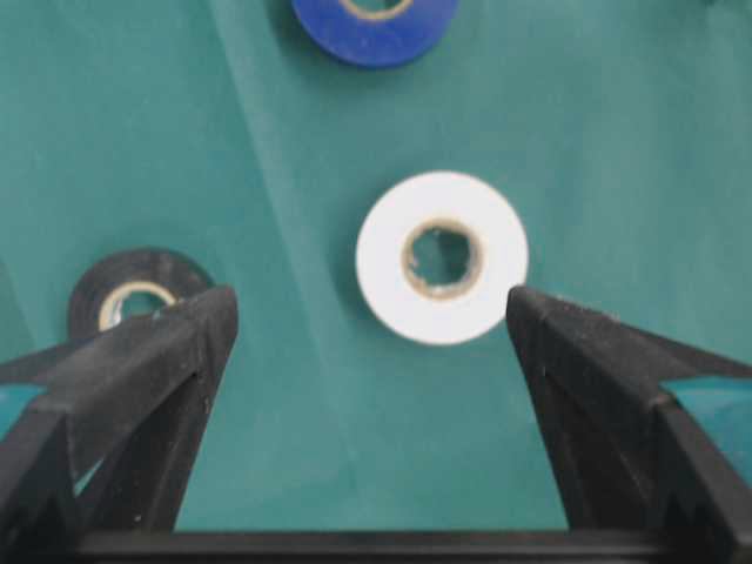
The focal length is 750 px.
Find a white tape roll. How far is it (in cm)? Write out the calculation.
Location: (388, 252)
Endpoints: (356, 258), (528, 258)
Apparent span = 528 - 356 = 172 px
Actual span ≈ 7.8 cm
Distance = focal length * actual span / apparent span = 750 * 7.8 / 172 = 34.0 cm
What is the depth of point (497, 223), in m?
0.336
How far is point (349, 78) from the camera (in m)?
0.347
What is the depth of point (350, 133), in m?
0.350
